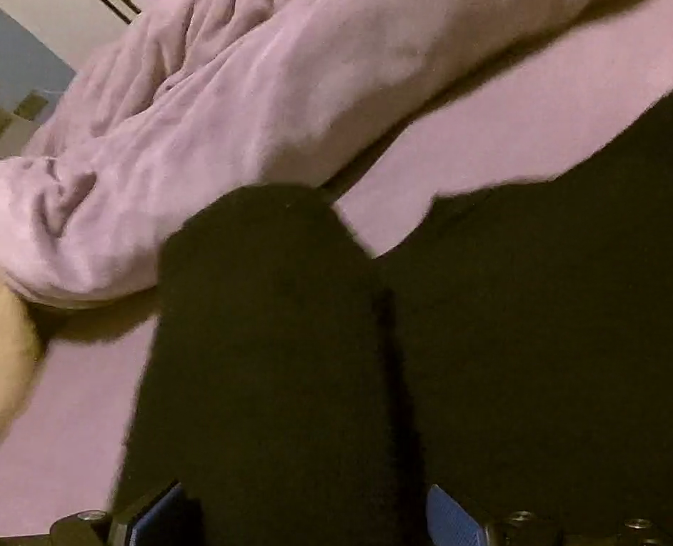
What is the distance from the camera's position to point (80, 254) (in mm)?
462

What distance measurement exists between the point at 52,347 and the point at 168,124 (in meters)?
0.363

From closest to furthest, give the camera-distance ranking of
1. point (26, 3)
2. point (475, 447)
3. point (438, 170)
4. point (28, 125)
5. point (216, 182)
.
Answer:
point (475, 447)
point (438, 170)
point (216, 182)
point (28, 125)
point (26, 3)

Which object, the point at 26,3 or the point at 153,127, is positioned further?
the point at 26,3

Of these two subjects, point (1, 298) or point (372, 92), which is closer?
point (372, 92)

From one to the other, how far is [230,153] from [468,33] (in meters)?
0.197

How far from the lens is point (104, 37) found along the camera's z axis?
2.007m

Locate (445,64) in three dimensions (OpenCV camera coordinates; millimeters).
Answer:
(77, -150, 355)

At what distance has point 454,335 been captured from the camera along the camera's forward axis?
0.191 m

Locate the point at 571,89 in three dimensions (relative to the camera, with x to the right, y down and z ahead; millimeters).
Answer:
(144, -118, 295)

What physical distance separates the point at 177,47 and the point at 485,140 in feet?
1.922

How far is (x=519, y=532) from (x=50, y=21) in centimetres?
254.9

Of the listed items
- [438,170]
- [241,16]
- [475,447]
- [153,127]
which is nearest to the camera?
[475,447]

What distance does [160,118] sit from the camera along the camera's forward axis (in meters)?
0.480

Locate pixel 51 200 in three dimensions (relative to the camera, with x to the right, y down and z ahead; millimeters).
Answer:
(-290, -85, 494)

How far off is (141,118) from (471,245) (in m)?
0.438

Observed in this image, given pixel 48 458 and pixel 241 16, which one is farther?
pixel 241 16

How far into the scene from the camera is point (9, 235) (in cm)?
53.0

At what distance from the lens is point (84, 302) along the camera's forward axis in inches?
19.75

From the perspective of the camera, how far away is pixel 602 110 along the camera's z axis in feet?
0.878

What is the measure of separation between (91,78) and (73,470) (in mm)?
751

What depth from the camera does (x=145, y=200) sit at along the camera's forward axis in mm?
429

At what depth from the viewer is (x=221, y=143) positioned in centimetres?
40.4
